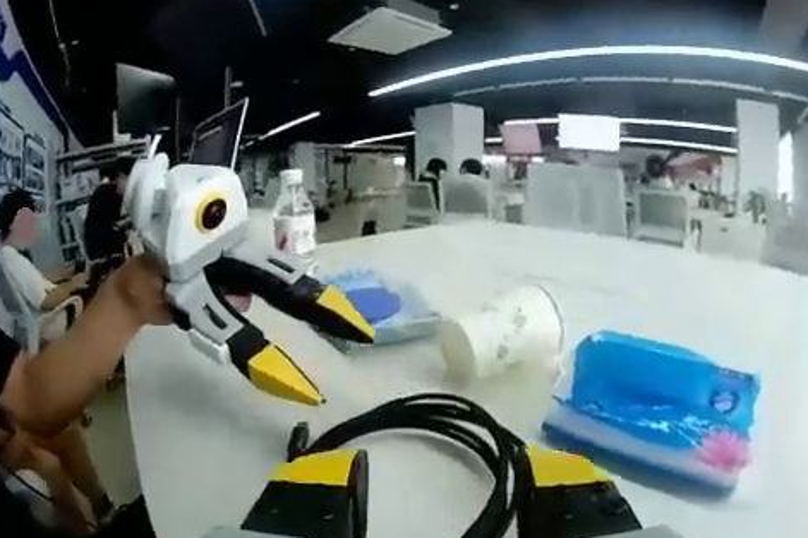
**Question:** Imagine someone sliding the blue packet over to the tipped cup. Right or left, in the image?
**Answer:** right

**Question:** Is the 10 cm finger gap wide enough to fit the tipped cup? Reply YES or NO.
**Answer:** YES

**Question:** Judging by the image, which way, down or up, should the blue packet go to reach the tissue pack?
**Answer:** down

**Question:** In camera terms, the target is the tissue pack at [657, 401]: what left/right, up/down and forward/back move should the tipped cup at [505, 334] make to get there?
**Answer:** right by 8.5 cm, down by 3.6 cm, back by 7.7 cm

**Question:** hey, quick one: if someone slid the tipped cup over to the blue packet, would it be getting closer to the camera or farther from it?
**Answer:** farther

